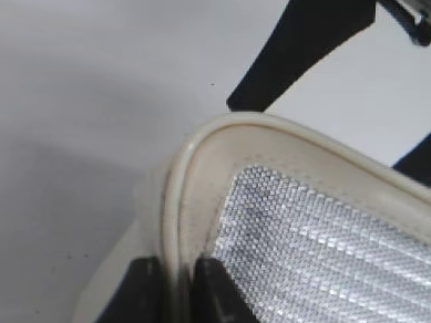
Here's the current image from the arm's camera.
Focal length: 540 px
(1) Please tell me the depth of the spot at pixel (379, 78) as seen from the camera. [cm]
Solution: 35.1 cm, roughly.
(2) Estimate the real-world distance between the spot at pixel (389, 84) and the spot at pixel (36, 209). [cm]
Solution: ~22.8 cm
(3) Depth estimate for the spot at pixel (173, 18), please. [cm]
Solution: The depth is 31.8 cm.
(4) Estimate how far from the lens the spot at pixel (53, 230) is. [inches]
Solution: Its depth is about 9.7 in.
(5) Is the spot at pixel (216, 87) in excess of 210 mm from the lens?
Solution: Yes.
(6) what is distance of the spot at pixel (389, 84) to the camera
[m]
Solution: Estimated at 0.352 m.
